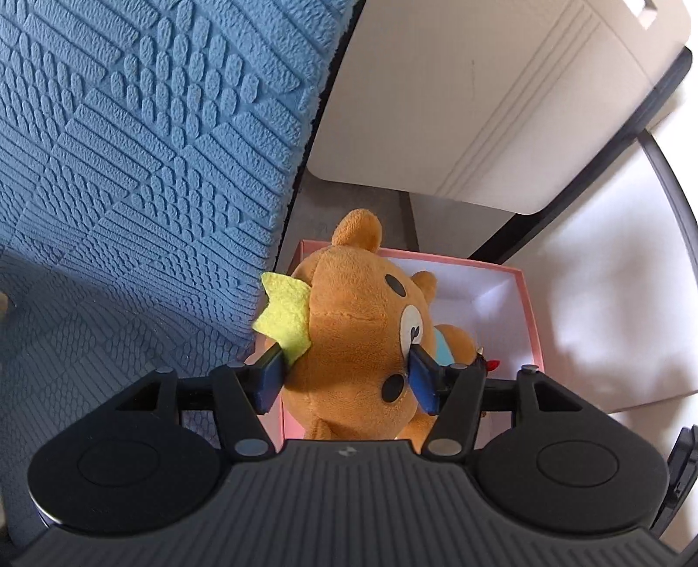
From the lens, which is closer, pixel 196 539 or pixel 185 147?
pixel 196 539

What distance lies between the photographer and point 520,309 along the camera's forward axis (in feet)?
1.331

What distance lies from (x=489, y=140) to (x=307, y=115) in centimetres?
19.3

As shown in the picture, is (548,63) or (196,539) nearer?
(196,539)

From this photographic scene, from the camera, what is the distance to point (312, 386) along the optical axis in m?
0.130

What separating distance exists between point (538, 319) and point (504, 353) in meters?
0.133

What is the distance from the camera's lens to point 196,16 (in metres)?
0.087

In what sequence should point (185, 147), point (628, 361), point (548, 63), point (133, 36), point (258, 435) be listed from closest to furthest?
1. point (258, 435)
2. point (133, 36)
3. point (185, 147)
4. point (548, 63)
5. point (628, 361)

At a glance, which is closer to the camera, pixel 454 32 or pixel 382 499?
pixel 382 499

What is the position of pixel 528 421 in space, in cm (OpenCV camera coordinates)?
(4.3, 3.5, 6.6)

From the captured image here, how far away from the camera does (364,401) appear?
0.129m

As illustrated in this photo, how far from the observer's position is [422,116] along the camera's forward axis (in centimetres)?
22.8

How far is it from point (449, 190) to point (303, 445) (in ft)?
0.984

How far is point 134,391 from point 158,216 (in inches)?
6.18

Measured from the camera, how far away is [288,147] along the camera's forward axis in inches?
5.90

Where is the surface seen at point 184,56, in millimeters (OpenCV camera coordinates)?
(-69, -92, 102)

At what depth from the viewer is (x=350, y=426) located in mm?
129

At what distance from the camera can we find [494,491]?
4.6 centimetres

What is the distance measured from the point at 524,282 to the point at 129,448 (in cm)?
46.4

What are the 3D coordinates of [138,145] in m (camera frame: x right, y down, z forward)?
(-0.114, -0.071, 0.142)

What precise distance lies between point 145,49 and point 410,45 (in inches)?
6.14

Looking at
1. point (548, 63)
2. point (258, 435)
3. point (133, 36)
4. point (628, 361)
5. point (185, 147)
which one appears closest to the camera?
point (258, 435)

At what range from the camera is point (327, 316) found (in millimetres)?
130
